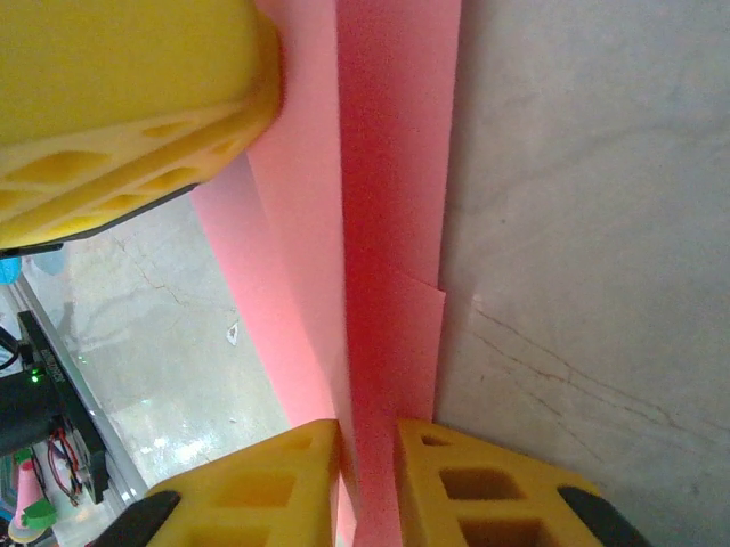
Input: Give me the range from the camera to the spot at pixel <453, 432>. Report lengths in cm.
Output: about 8.1 centimeters
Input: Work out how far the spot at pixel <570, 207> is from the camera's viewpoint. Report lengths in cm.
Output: about 6.0 centimeters
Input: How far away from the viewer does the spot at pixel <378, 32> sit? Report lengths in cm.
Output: about 6.5 centimeters
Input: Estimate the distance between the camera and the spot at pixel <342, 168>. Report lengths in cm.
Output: about 7.5 centimeters
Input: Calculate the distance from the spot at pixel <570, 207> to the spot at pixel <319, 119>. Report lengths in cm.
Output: about 4.1 centimeters
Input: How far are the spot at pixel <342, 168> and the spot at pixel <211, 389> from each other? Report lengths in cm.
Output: about 11.5 centimeters
